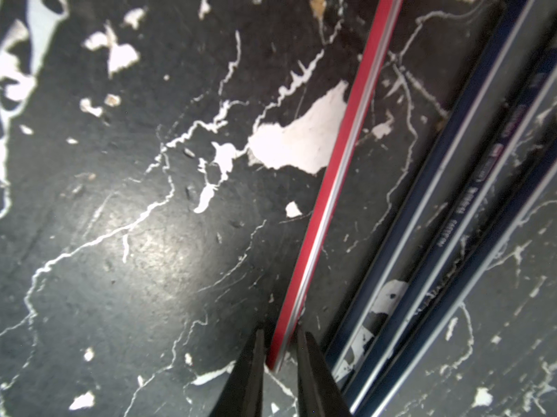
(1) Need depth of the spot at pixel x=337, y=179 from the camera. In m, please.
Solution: ~0.08 m
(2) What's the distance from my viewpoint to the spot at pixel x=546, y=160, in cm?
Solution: ~9 cm
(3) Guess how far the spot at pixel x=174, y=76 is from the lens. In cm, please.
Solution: ~8 cm
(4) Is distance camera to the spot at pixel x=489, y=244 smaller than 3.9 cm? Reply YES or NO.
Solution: NO
